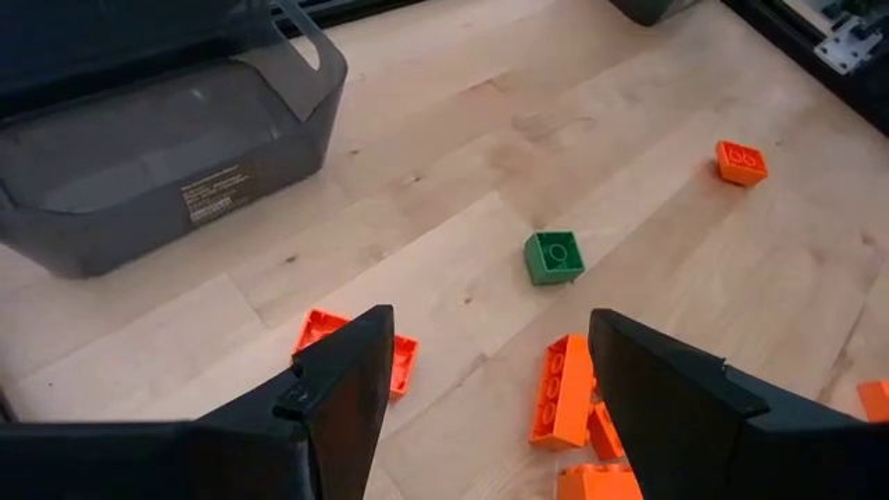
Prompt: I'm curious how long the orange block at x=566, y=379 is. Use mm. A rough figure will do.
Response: around 68 millimeters

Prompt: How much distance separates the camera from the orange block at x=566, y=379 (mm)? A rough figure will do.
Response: around 266 millimeters

